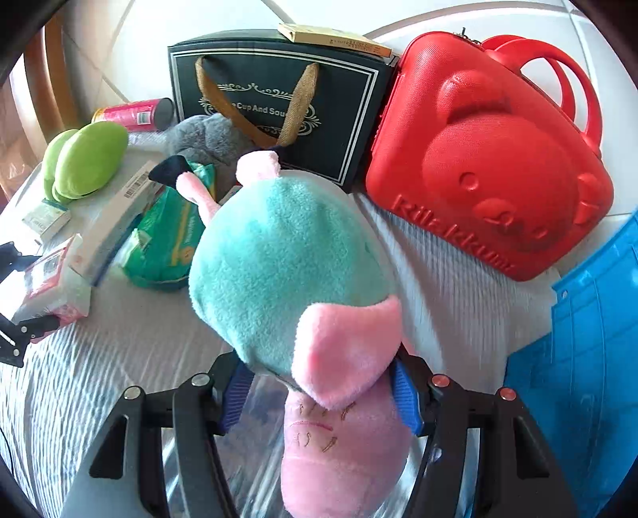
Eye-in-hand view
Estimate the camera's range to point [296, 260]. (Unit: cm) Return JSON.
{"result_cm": 8.0}
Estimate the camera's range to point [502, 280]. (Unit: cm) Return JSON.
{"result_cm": 29.0}
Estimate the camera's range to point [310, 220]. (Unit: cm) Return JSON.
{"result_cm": 8.3}
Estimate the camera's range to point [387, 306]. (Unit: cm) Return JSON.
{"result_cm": 8.5}
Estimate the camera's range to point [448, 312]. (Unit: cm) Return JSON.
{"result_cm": 24.9}
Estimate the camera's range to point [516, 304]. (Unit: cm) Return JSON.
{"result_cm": 27.4}
